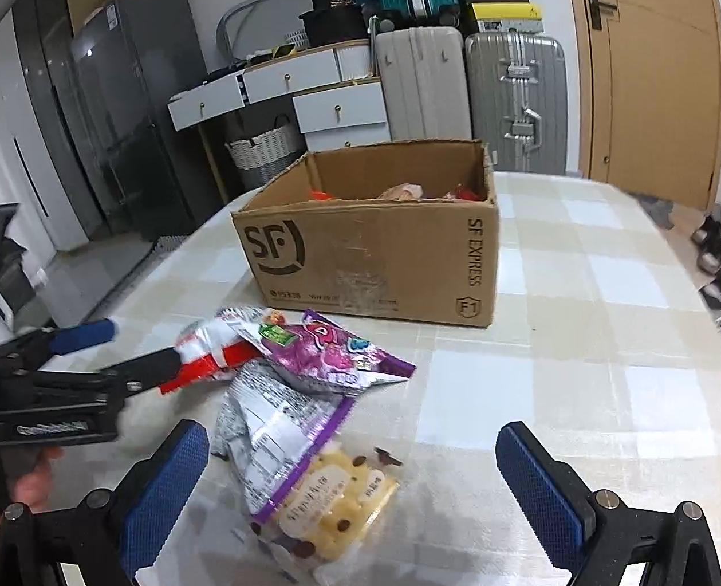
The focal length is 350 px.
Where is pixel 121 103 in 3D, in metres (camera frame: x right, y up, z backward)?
(-1.242, 1.045, -1.349)

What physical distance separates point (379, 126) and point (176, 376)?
1288mm

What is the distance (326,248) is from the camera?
244 millimetres

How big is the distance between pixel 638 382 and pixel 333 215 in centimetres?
23.7

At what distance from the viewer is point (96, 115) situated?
1416mm

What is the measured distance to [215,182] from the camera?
1723mm

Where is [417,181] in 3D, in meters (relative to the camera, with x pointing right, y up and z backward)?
(0.057, 0.113, -0.342)

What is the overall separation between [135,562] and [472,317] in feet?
0.782

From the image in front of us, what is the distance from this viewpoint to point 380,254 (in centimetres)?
23.4

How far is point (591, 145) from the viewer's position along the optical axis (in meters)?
1.354

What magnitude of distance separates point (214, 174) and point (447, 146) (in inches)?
63.84

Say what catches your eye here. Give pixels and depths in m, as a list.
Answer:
- silver-and-purple bag [272,423]: 0.165 m
- fridge [129,120]: 1.405 m
- red-and-white snack bag [209,343]: 0.210 m
- open SF cardboard box [375,257]: 0.236 m
- purple bag [330,354]: 0.181 m

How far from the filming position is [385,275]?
0.798 ft

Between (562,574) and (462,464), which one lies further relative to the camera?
(462,464)

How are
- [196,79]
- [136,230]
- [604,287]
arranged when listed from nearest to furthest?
[604,287], [196,79], [136,230]

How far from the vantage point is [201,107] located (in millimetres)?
1280

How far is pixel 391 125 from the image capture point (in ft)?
4.070

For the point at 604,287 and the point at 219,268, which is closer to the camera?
the point at 604,287
